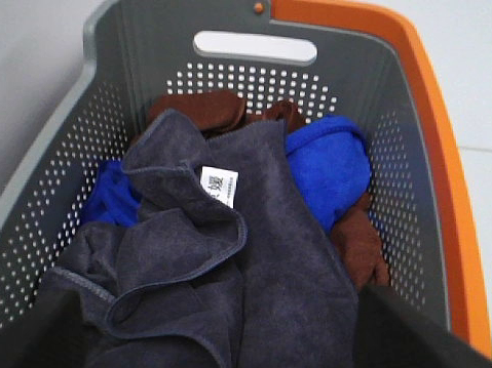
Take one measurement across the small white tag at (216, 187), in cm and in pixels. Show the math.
Real size ≈ 2.2 cm
Edge pixels: (215, 199), (220, 169)
Size in the image = √((220 − 215)² + (199 − 169)²) = 30 px
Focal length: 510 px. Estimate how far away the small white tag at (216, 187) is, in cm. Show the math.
Depth = focal length × real size ÷ size in the image = 510 × 2.2 ÷ 30 = 37.4 cm
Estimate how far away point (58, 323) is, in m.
0.10
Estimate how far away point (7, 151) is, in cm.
56.1
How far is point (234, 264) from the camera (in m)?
0.36
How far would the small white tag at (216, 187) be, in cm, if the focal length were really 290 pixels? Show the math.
Depth = focal length × real size ÷ size in the image = 290 × 2.2 ÷ 30 = 21.3 cm
